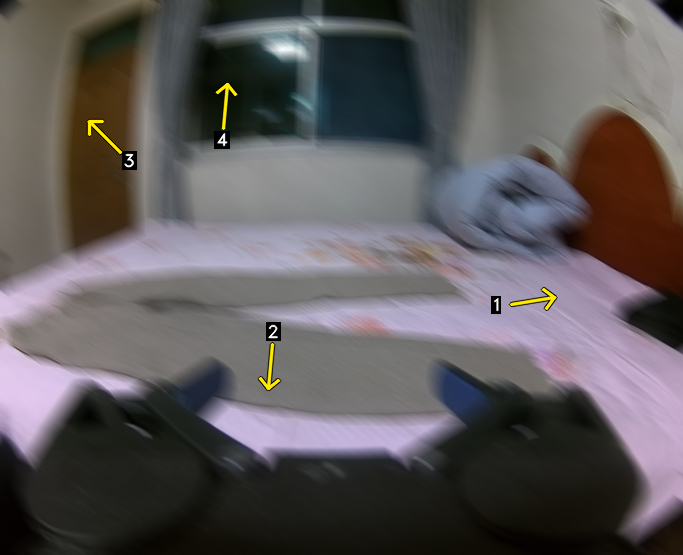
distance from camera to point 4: 1733mm.
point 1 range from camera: 603mm.
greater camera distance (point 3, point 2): Point 3.
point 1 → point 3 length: 2968mm.
